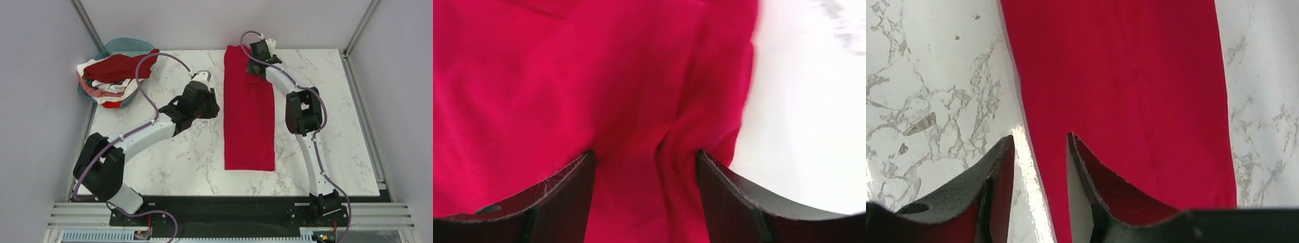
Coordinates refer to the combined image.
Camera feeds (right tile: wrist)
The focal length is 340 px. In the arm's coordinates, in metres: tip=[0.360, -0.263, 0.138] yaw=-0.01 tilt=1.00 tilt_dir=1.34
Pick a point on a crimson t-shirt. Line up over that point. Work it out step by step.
Crimson t-shirt: at (1124, 32)
Where the gripper would land: (989, 138)
Gap right in the picture ≈ 0.113 m
Gap up in the picture ≈ 0.090 m
Picture right, in the arm's axes = (cos(yaw), sin(yaw)) = (cos(-0.01), sin(-0.01)) = (1.000, -0.010)
Picture up, in the arm's axes = (-sin(yaw), cos(yaw)) = (0.010, 1.000)
Move = gap right · picture right + gap up · picture up = 0.113 · (1.000, -0.010) + 0.090 · (0.010, 1.000) = (0.114, 0.089) m
Target = tip + move = (0.360, -0.263) + (0.114, 0.089) = (0.474, -0.174) m
Length of the move = √(0.114² + 0.089²) = 0.145 m
Lined up before moving (within 0.02 m)? 0.145 ≥ 0.02, so no
